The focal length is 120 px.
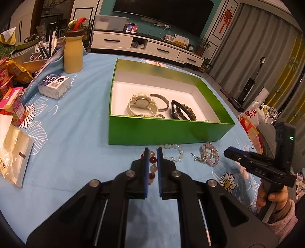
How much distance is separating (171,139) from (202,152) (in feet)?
0.290

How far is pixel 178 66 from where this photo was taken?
2.020m

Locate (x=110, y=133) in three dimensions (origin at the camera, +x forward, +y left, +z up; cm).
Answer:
(16.5, 6.2, -1.8)

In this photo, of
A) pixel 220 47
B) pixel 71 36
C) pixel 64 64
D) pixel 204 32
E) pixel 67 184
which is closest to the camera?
pixel 67 184

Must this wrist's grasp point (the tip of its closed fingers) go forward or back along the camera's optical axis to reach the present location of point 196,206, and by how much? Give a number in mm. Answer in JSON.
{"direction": "back", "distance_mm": 84}

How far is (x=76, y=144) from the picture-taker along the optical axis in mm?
165

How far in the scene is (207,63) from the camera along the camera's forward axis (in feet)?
7.442

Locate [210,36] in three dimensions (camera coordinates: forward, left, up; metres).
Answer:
(1.799, -1.246, 1.821)

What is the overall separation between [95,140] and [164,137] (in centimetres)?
12.2

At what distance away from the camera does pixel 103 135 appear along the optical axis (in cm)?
19.6

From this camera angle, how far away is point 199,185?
0.070 m

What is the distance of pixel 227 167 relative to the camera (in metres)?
0.233

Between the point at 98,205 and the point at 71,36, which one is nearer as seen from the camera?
the point at 98,205

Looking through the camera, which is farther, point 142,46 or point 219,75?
point 219,75

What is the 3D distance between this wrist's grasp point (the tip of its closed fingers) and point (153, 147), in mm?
86

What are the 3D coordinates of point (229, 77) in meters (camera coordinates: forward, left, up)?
(1.986, -1.652, 0.934)

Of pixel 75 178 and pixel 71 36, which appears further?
pixel 71 36

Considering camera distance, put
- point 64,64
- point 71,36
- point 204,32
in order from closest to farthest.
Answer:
point 71,36, point 64,64, point 204,32

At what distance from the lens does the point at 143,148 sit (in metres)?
0.208

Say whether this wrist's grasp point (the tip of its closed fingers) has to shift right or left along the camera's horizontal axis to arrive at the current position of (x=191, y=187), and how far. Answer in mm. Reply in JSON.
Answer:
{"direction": "right", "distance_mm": 24}

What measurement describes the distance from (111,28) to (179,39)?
125.8 cm

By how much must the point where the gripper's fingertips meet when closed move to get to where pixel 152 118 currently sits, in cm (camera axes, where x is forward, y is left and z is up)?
(2.7, -0.1, 3.8)

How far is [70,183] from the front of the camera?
122 mm

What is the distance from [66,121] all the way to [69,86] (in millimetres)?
116

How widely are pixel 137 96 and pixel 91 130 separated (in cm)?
11.5

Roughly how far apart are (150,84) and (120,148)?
0.225m

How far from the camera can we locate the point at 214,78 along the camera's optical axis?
2399 millimetres
